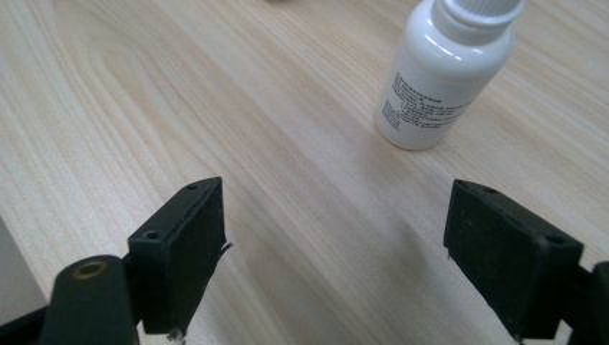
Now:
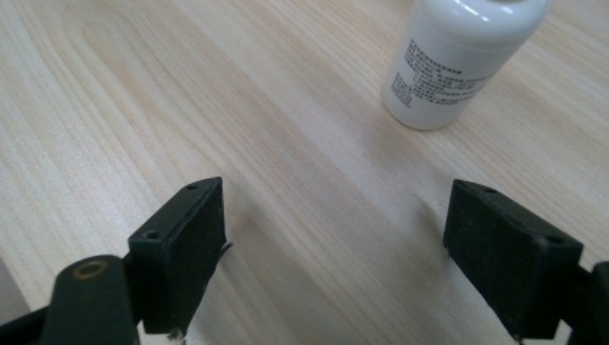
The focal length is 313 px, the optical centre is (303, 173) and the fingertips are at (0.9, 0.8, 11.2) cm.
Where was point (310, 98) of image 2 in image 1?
[310, 120]
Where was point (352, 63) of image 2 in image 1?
[348, 89]
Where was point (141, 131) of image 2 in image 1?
[155, 149]
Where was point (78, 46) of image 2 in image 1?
[100, 73]
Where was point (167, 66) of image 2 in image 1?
[180, 91]
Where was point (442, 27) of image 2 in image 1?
[422, 64]
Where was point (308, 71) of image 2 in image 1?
[307, 96]
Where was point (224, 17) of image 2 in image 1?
[232, 47]
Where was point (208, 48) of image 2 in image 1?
[218, 74]
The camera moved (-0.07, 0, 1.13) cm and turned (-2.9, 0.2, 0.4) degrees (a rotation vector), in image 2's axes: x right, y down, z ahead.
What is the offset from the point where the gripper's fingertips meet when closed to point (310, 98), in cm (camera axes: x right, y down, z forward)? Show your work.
In image 1: (310, 120)
Lens distortion: small
Corrected for the turn = (310, 120) rotated by (2.9, -0.2, -0.4) degrees = (309, 104)
Shift in y = 104 - 98 = 6 px, too small to triangulate
Depth ≈ 12.3 cm
Right of the camera = (x - centre x) * depth / focal length = (310 - 303) * 12.3 / 313 = 0.3 cm
Down from the camera = (y - centre y) * depth / focal length = (98 - 173) * 12.3 / 313 = -2.9 cm
Offset = (right, down, depth) - fingertips = (0.3, -2.9, 12.3) - (0.9, 0.8, 11.2) = (-0.6, -3.7, 1.1) cm
Between the fingers? no
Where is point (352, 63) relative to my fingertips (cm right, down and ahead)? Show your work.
In image 1: (348, 89)
Lens distortion: small
Corrected for the turn = (348, 89) rotated by (2.9, -0.2, -0.4) degrees = (347, 71)
Shift in y = 71 - 63 = 8 px, too small to triangulate
Depth ≈ 12.8 cm
Right of the camera = (x - centre x) * depth / focal length = (352 - 303) * 12.8 / 313 = 2.0 cm
Down from the camera = (y - centre y) * depth / focal length = (63 - 173) * 12.8 / 313 = -4.5 cm
Offset = (right, down, depth) - fingertips = (2.0, -4.5, 12.8) - (0.9, 0.8, 11.2) = (1.1, -5.3, 1.6) cm
Between the fingers? no
